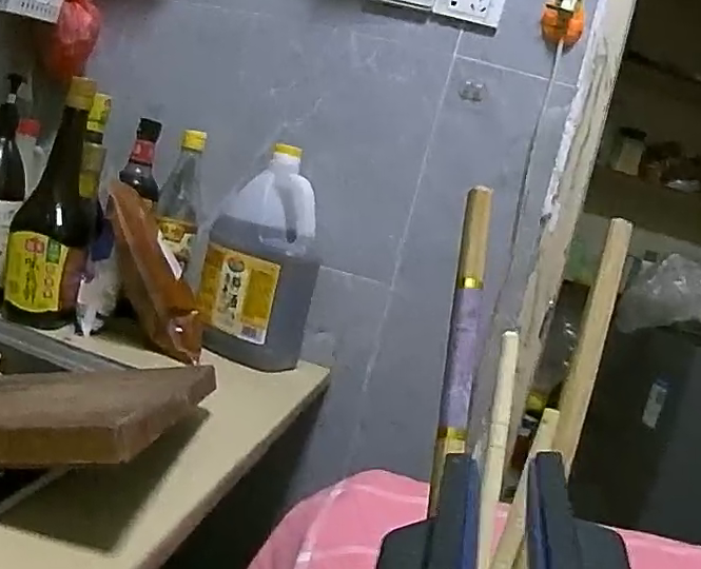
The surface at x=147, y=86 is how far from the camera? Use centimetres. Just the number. 84.1
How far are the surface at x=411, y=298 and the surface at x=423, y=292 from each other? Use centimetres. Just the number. 1.6
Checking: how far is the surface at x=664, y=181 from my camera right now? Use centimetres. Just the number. 194.1
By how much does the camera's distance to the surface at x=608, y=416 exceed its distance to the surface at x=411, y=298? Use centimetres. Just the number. 61.7
